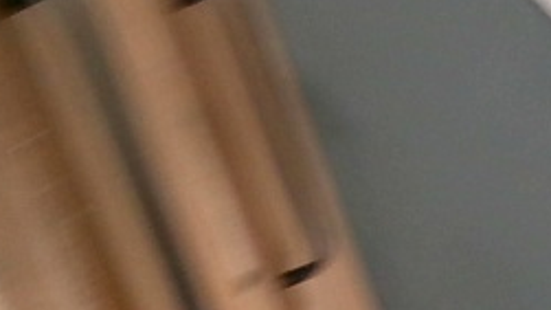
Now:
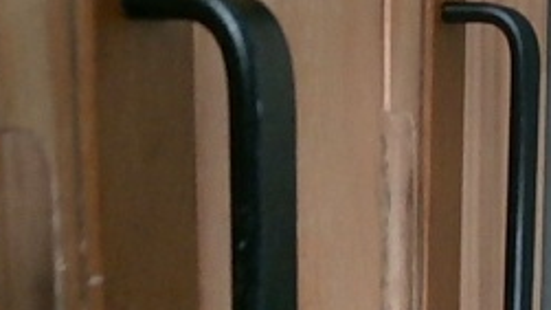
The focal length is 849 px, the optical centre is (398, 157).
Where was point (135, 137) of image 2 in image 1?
[19, 77]
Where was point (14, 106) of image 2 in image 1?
out of view
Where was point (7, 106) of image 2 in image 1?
out of view
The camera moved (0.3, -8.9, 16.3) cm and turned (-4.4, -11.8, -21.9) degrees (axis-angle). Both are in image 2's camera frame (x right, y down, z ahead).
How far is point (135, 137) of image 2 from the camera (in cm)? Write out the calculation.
In image 1: (19, 77)
Lens distortion: small
Corrected for the turn = (19, 77) rotated by (4.4, 11.8, 21.9) degrees = (271, -79)
Disparity in y = -79 - 137 = -216 px
Pixels from centre = -79 - 157 = -236 px
Depth = (focal length * move down - pixels from centre * move ahead) / disparity = (849 * (-8.9) - (-236) * 16.3) / (-216) = (-7556.1 - (-3846.8)) / (-216) = -3709.3 / (-216) = 17.2 cm
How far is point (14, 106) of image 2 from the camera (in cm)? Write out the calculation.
In image 1: out of view, so can't triangulate
Depth by eye ≈ 14.8 cm
